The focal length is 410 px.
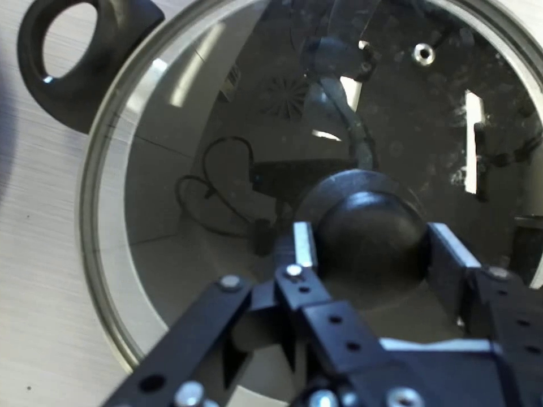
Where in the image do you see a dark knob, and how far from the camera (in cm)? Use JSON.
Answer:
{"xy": [373, 234], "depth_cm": 14.8}

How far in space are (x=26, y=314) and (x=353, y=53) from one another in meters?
0.340

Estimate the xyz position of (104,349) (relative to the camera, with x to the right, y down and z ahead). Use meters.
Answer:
(-0.144, 0.126, 0.366)

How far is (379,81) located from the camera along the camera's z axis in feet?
0.662

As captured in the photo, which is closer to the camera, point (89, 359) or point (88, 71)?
point (88, 71)

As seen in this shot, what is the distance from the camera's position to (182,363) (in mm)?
89

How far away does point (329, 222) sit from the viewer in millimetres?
151

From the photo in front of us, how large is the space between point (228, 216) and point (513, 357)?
0.486ft

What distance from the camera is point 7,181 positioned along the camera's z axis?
0.348m

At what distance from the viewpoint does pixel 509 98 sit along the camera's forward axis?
204mm

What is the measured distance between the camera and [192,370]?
0.087 meters

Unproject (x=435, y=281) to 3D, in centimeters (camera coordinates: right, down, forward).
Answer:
(6.2, 2.9, 15.4)

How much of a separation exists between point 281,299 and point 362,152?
0.110 meters

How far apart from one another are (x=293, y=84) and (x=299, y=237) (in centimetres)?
8.8

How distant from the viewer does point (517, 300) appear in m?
0.106

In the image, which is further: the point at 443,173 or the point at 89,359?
the point at 89,359

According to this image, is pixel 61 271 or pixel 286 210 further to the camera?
pixel 61 271

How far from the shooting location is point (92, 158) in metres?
0.203
